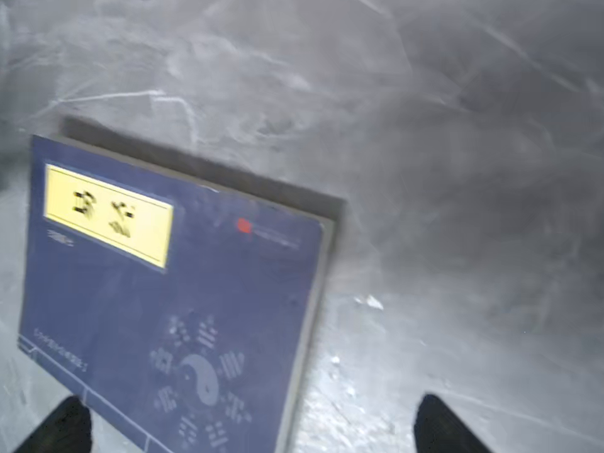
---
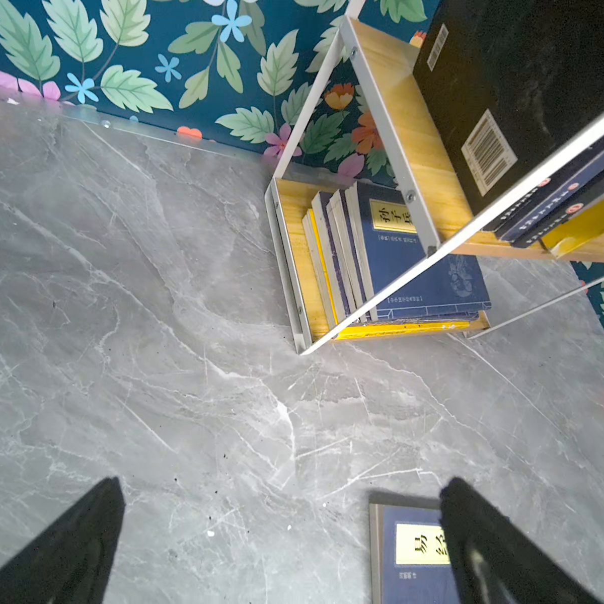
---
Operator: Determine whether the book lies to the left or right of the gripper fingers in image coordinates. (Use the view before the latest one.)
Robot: left
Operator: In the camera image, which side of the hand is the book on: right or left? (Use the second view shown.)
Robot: right
